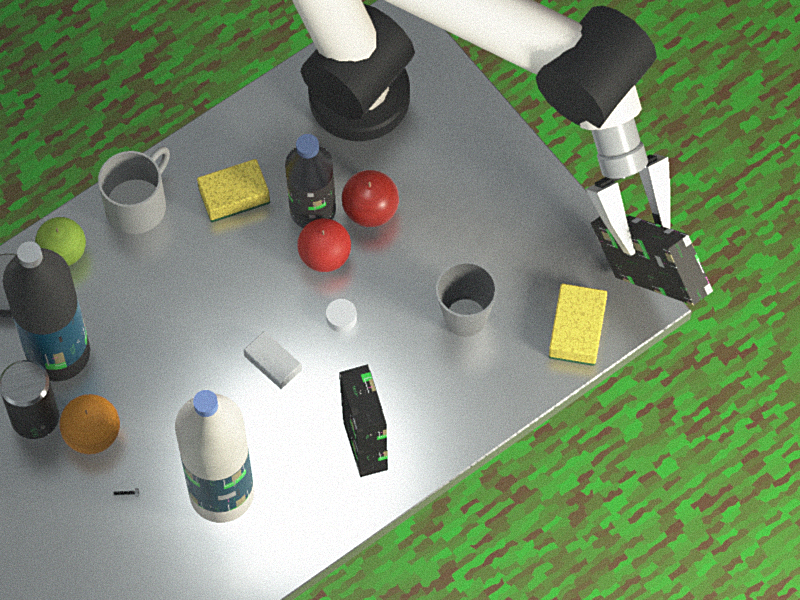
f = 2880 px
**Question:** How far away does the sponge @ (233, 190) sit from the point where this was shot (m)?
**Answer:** Roughly 3.98 meters.

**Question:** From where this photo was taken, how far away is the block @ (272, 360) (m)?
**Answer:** Roughly 3.89 meters.

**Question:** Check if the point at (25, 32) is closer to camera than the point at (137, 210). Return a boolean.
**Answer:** False

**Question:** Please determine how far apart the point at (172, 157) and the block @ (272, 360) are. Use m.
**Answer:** Roughly 0.36 meters.

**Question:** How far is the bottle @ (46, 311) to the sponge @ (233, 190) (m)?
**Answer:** Roughly 0.40 meters.

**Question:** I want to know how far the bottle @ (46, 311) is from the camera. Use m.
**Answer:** Roughly 3.70 meters.

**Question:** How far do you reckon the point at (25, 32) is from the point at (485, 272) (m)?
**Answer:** Roughly 1.57 meters.

